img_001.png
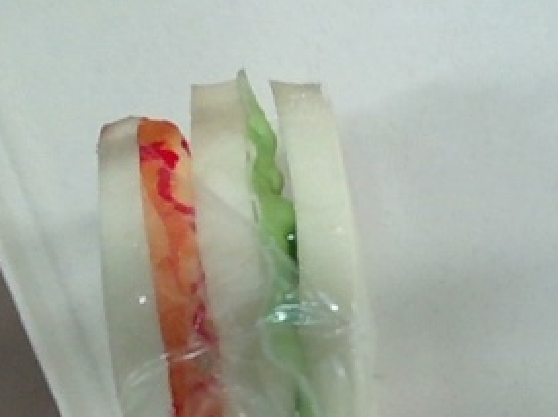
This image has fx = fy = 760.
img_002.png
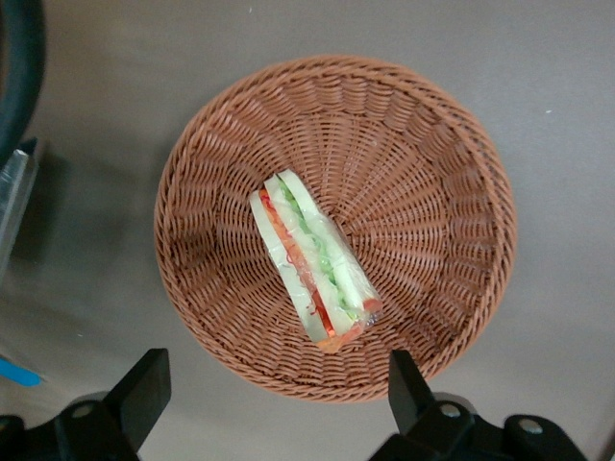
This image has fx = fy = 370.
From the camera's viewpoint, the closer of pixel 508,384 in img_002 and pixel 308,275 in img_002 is pixel 308,275 in img_002.
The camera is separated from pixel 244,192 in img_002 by 33.9 cm.
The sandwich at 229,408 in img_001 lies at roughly 12.4 cm from the camera.
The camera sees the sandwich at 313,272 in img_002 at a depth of 25.8 cm.
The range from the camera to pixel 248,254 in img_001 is 13.7 cm.
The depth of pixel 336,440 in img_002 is 41.5 cm.
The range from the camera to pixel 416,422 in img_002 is 10.1 cm.
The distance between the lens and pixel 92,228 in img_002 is 37.7 cm.
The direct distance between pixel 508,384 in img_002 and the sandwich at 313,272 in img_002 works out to 26.7 cm.
